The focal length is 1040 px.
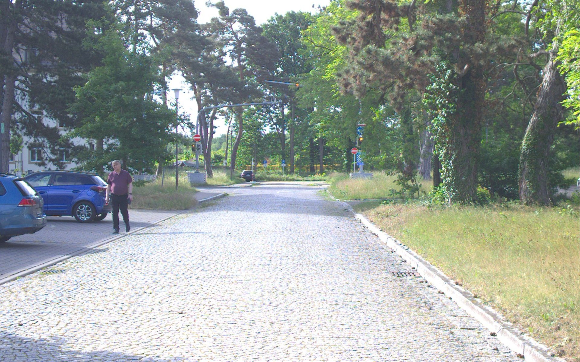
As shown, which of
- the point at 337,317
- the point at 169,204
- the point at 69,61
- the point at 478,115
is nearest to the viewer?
the point at 337,317

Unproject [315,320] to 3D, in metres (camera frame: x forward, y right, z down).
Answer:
(10.58, 0.28, 1.45)

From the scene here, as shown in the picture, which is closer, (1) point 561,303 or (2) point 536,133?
(1) point 561,303

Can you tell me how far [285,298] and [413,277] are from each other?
4048mm

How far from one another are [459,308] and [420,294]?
1330 millimetres

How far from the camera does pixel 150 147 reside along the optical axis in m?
41.7

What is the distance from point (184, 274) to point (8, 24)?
4295cm

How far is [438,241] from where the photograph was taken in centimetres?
1880

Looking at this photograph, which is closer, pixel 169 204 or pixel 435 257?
pixel 435 257

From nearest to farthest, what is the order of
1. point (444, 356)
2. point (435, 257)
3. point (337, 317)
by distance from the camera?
point (444, 356)
point (337, 317)
point (435, 257)

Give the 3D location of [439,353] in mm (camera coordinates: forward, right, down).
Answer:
(8921, 1308, 1507)

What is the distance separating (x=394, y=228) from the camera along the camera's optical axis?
80.4 feet

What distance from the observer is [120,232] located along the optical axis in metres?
26.1

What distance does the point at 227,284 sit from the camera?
13.8 m

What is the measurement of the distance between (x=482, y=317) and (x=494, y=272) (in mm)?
2721

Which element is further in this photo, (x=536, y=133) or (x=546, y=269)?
(x=536, y=133)

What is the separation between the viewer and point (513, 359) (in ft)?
28.8

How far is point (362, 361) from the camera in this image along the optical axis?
834 centimetres

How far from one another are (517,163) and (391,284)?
2036cm

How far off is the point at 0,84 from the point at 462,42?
122 ft

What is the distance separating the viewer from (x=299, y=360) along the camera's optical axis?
8318mm

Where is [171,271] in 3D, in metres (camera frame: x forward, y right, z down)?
(15.73, -1.78, 1.42)

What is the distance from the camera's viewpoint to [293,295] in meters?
12.6
